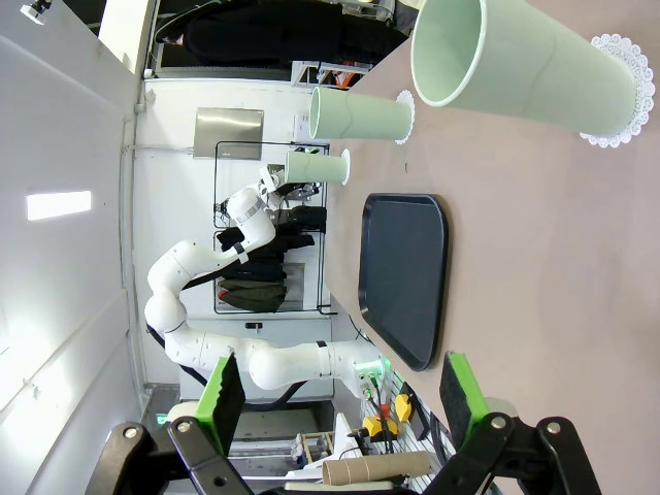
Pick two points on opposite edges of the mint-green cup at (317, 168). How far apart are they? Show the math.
Physical span ≈ 7.2 cm
Edges: (317, 154), (317, 182)
Apparent span = 182 - 154 = 28 px
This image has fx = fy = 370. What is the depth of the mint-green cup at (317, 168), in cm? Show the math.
Depth = focal length * physical span / apparent span = 370 * 7.2 / 28 = 95.1 cm
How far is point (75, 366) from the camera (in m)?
2.47
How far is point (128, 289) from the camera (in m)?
3.85
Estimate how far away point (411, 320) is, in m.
0.59
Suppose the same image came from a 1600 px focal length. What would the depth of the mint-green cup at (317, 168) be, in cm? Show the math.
Depth = focal length * physical span / apparent span = 1600 * 7.2 / 28 = 411.4 cm
